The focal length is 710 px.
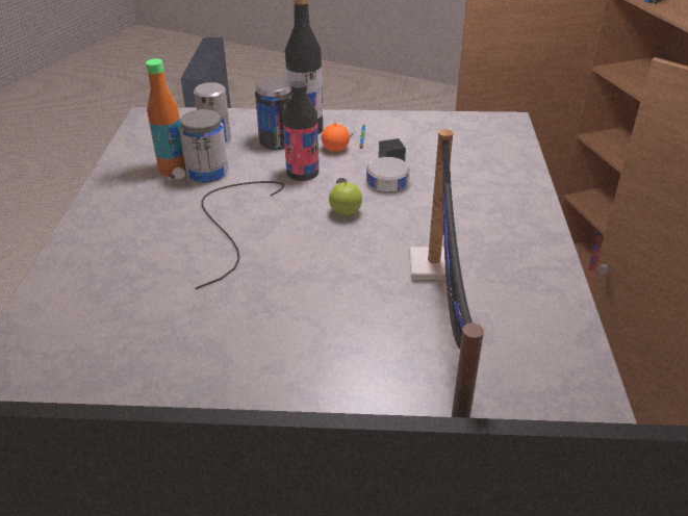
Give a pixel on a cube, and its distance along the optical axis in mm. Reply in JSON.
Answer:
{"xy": [392, 149], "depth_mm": 1432}

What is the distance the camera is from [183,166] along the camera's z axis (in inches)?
56.81

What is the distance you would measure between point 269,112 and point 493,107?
834 millimetres

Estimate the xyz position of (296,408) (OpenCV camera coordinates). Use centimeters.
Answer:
(-6.5, 20.4, 96.0)

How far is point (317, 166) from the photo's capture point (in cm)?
142.7

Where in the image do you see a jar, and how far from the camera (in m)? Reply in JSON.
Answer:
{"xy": [272, 110], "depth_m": 1.459}

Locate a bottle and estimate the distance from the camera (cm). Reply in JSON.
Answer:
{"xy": [301, 134], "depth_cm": 135.7}

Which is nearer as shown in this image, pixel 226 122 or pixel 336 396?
pixel 336 396

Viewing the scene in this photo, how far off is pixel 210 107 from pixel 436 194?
0.60 metres

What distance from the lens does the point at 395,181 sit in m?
1.37

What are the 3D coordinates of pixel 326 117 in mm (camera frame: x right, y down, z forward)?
(-41, -327, 1642)

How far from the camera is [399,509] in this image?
0.81 m

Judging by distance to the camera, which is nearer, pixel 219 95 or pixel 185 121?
pixel 185 121

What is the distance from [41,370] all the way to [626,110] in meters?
1.82

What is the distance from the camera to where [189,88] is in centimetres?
276.7

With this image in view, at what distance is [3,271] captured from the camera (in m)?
2.69

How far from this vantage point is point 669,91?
4.971 ft

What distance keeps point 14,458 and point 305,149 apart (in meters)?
0.79

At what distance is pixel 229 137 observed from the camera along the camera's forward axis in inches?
60.84

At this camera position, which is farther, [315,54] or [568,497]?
[315,54]
